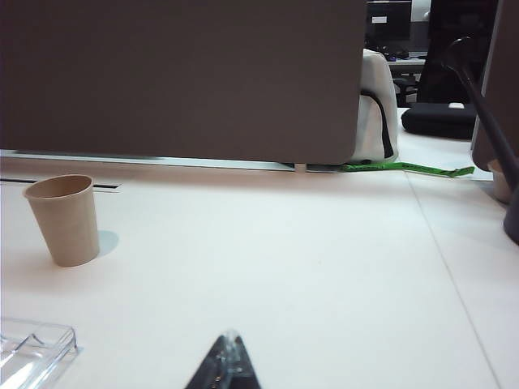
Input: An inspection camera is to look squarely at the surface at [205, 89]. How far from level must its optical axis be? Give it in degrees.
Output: 1 degree.
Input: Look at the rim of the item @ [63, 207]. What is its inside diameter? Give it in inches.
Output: 2.7 inches.
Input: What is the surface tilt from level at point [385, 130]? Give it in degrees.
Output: 76 degrees.
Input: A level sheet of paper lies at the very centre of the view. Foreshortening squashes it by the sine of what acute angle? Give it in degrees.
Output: 24 degrees.
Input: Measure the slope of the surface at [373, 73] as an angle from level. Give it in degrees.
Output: 89 degrees.
